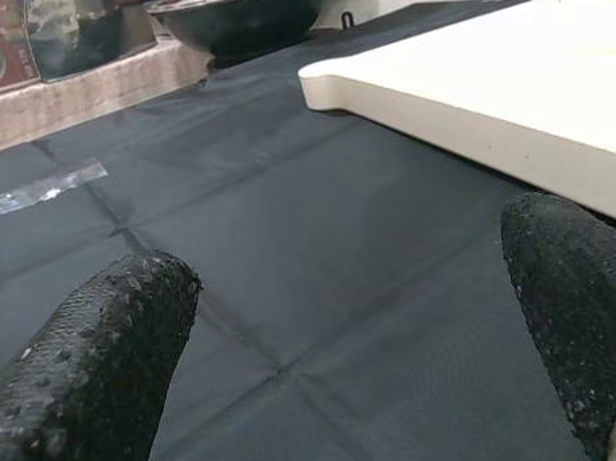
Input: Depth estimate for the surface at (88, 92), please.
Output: 110.6cm
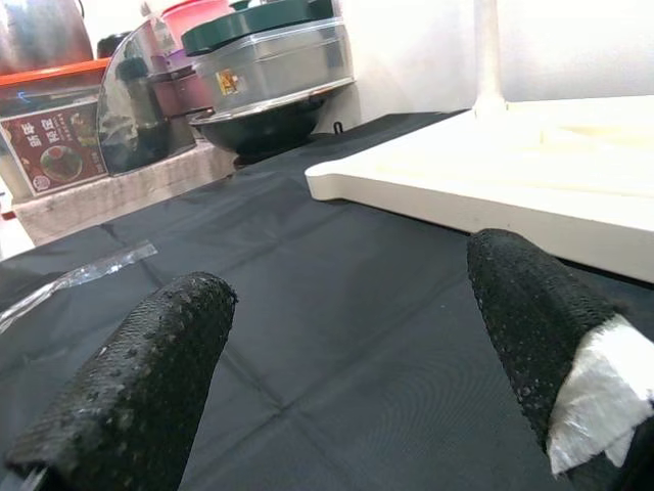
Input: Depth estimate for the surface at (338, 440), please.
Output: 19.5cm
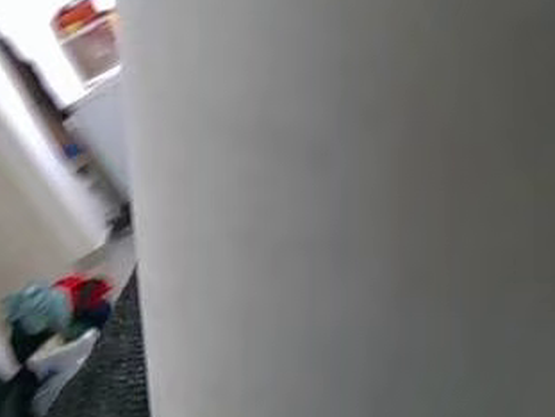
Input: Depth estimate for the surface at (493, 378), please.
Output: 5.0cm
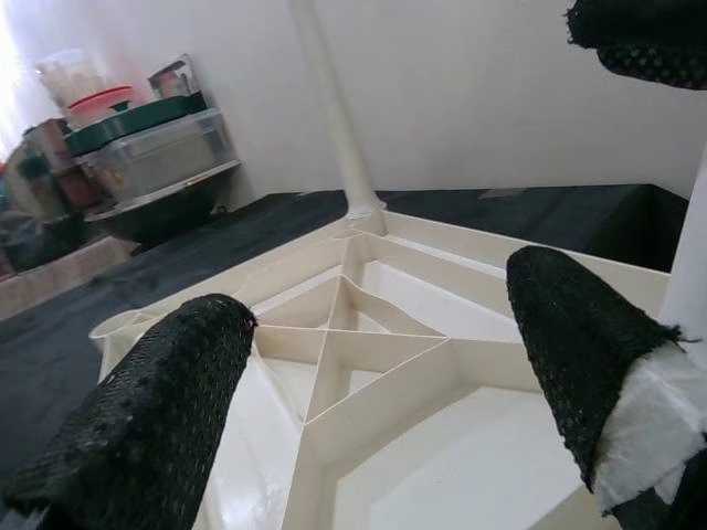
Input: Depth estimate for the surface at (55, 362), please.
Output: 52.9cm
